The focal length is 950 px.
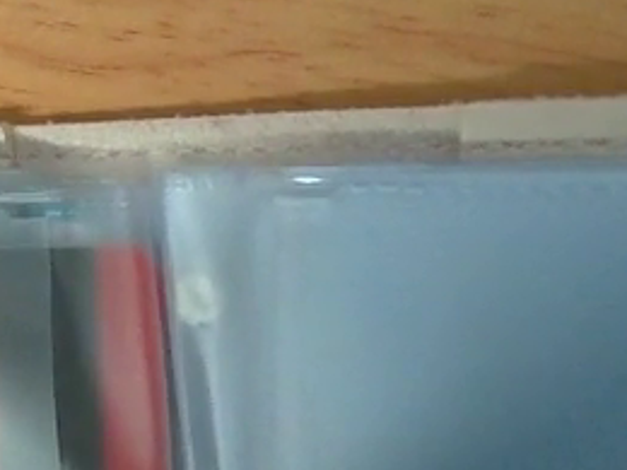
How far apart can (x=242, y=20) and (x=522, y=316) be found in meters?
0.035

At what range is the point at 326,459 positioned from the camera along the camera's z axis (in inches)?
3.15

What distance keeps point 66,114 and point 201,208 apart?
1.9 cm

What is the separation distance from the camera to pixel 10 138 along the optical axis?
0.307ft

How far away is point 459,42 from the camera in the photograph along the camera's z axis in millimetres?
81

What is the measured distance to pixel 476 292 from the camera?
0.252 feet

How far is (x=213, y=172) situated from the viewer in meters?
0.085

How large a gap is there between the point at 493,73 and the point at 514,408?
27 mm

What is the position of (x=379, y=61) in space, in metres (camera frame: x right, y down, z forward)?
(0.005, -0.014, 0.083)

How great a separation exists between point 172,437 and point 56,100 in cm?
3.5

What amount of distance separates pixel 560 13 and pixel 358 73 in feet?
0.054

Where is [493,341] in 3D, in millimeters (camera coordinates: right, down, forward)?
(14, 8, 77)

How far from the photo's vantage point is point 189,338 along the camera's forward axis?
8.3cm

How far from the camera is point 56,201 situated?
0.087m

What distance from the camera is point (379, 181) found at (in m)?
0.081

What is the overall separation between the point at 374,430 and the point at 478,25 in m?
0.034

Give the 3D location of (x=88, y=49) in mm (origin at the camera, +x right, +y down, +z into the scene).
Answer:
(-21, -17, 90)

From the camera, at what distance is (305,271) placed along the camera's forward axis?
0.080m
